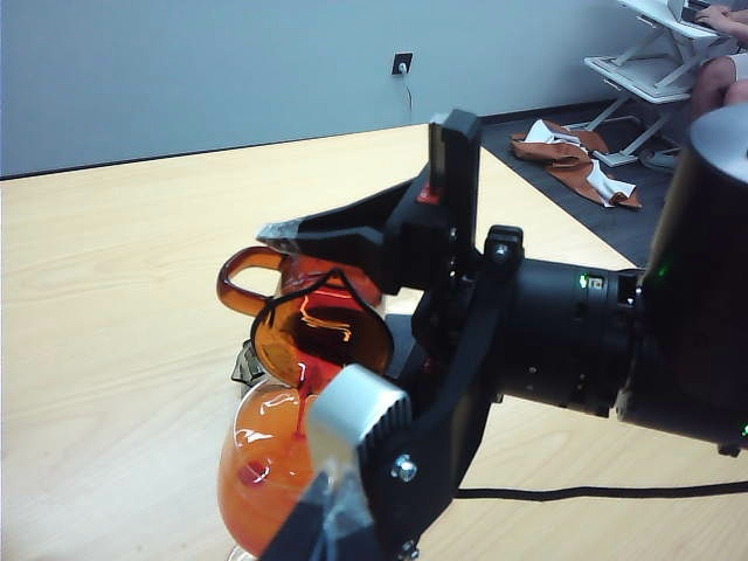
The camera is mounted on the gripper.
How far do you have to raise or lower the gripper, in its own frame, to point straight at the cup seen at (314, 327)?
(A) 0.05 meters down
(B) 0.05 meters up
A
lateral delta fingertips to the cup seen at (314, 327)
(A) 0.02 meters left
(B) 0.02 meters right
A
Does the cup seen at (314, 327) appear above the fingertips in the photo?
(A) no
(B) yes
B
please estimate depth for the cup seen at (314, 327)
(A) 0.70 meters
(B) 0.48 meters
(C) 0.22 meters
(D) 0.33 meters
C
